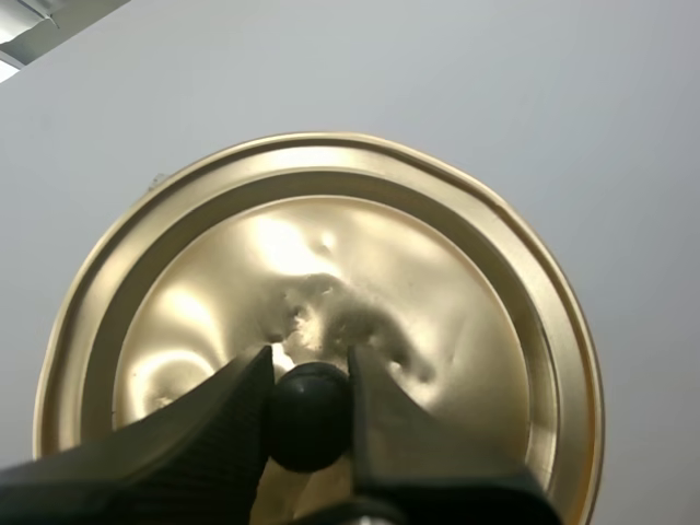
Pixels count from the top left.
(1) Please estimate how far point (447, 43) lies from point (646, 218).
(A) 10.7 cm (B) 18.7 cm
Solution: B
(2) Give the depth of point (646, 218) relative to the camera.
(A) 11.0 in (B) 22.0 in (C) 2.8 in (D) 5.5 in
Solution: A
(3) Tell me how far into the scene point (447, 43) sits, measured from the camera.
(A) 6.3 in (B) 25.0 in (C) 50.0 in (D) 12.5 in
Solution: D
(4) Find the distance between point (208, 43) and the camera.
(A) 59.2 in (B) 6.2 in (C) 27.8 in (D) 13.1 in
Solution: D
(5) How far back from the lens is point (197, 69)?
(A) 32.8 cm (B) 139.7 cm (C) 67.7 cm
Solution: A
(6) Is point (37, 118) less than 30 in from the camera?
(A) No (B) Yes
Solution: B
